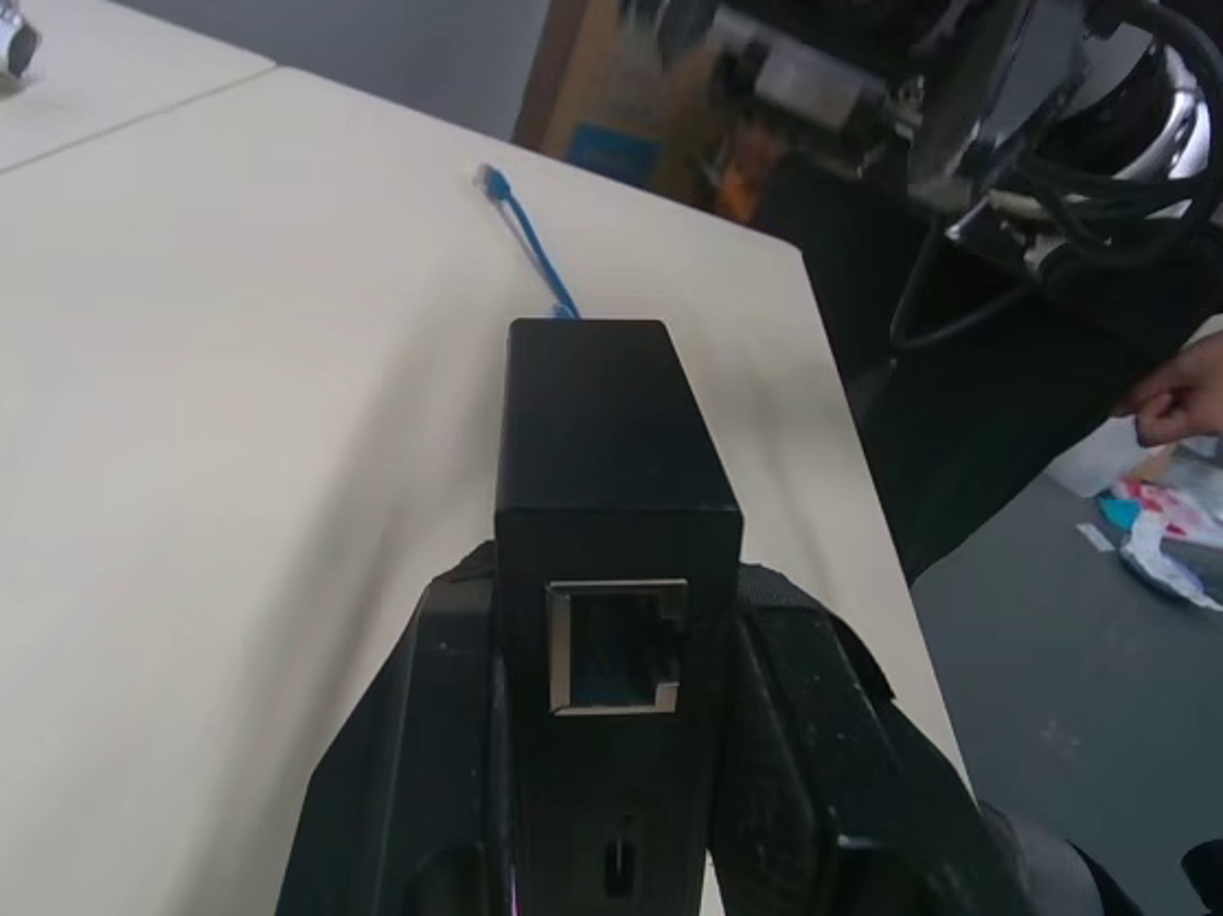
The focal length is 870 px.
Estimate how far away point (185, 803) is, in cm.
17.1
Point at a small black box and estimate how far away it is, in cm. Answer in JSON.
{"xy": [616, 500], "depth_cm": 7.1}
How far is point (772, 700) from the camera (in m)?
0.069
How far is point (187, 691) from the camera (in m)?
0.190
